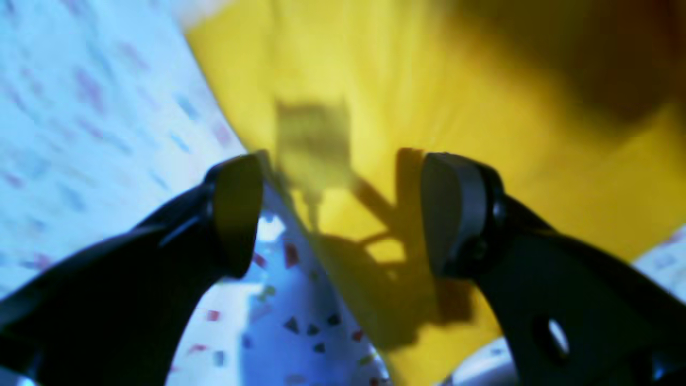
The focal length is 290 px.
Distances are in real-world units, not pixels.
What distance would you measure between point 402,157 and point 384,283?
6.7 cm

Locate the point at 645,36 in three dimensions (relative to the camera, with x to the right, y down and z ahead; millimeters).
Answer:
(135, -73, 129)

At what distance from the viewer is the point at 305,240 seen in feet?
0.53

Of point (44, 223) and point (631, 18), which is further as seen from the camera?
point (44, 223)

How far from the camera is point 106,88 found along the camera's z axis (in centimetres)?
16.8

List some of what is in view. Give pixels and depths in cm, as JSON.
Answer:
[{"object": "T-shirt", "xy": [429, 81], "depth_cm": 14.4}]

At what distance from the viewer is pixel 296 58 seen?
0.15 m

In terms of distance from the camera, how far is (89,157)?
17.4cm

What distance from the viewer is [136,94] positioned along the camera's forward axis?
0.17 metres

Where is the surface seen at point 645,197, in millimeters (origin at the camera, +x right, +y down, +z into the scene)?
(137, 0, 132)

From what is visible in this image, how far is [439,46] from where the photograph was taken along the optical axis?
0.14m

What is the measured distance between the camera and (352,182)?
151 mm

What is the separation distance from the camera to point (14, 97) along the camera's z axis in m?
0.17

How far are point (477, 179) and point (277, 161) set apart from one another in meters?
0.11

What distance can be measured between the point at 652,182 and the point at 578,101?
4.9 cm

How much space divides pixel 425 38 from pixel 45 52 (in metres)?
0.22
